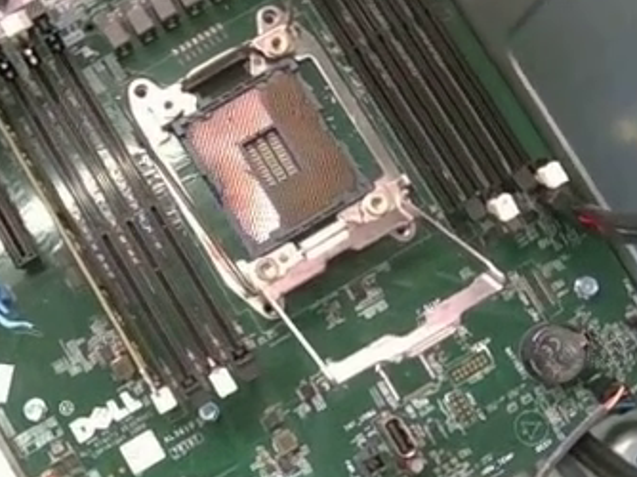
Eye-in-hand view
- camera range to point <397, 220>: 27.3cm.
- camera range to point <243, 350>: 25.6cm.
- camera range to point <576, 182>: 29.4cm.
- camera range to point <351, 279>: 27.9cm.
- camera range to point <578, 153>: 28.8cm.
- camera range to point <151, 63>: 28.4cm.
